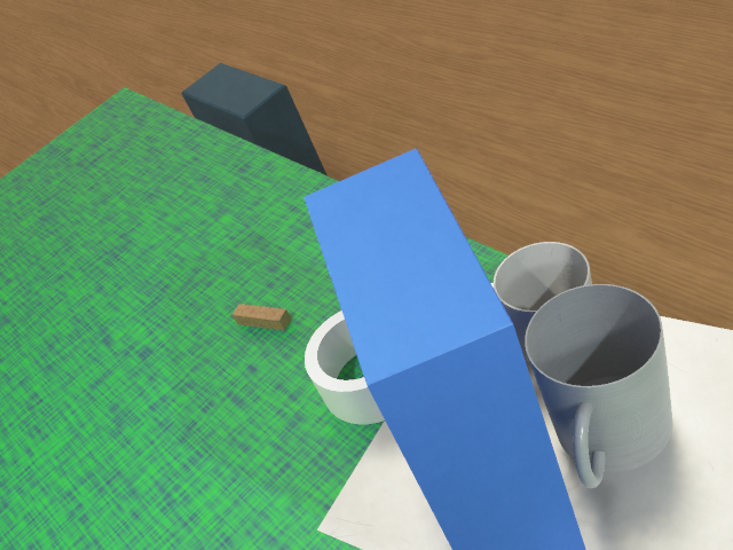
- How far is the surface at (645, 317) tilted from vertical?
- Roughly 1 degree.
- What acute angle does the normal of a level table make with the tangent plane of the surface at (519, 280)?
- Roughly 3 degrees.
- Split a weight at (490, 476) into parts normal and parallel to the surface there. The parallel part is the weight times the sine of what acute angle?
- Roughly 90 degrees.
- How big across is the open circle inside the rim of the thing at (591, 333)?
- Roughly 9.2 cm.
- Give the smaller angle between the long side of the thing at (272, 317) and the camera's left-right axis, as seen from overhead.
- Roughly 24 degrees.
